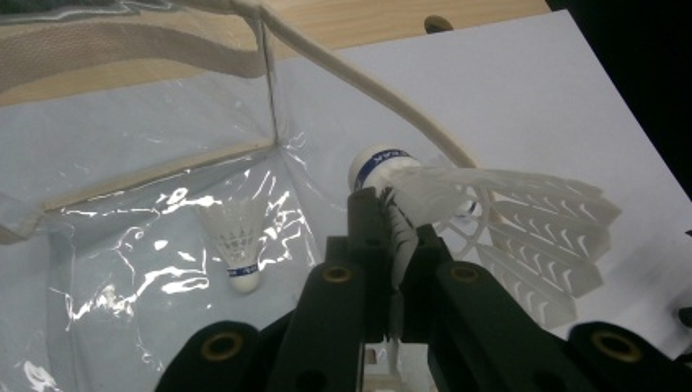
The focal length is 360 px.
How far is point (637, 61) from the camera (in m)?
0.616
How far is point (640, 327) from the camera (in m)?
0.429
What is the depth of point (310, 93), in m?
0.390
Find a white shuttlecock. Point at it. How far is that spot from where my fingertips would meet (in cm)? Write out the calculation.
Where the fingertips would meet: pixel (376, 219), depth: about 11.4 cm
White shuttlecock: pixel (232, 219), depth: about 32.3 cm
Forward = object depth - fingertip depth = 32.3 - 11.4 = 20.9 cm
Right of the fingertips: about -11.3 cm
Down from the fingertips: about 1.4 cm
Distance = sqrt(forward^2 + right^2 + down^2) = sqrt(20.9^2 + (-11.3)^2 + 1.4^2) = 23.8 cm
